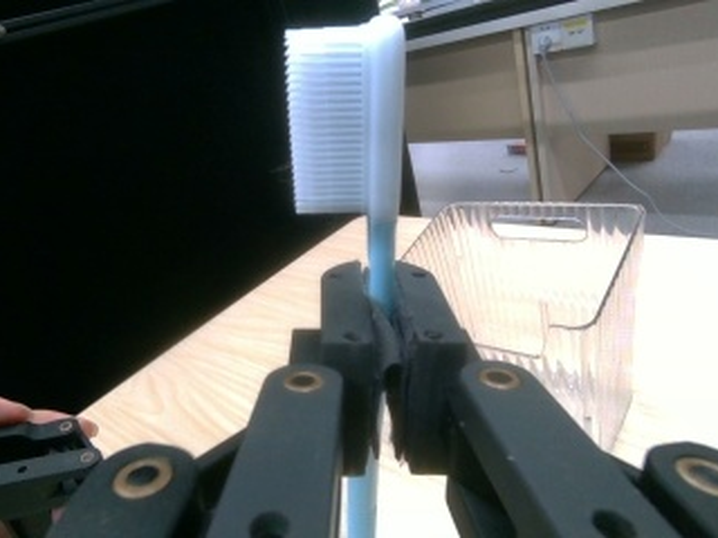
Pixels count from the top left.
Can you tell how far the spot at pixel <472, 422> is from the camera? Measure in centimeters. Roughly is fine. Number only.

7

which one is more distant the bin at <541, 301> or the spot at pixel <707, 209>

spot at pixel <707, 209>

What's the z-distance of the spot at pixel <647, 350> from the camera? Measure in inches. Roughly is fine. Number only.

13

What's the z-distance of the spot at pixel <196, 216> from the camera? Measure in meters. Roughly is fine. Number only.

0.74

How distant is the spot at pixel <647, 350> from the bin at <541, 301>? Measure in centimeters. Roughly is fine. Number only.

8

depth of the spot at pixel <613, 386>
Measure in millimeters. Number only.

242

